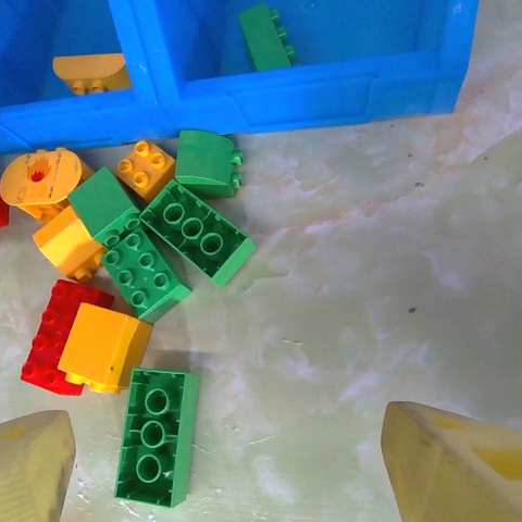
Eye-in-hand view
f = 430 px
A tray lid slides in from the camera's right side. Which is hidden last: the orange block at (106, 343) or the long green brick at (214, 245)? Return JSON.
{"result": "the orange block"}

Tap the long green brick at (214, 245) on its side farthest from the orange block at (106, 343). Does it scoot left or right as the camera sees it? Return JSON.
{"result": "left"}

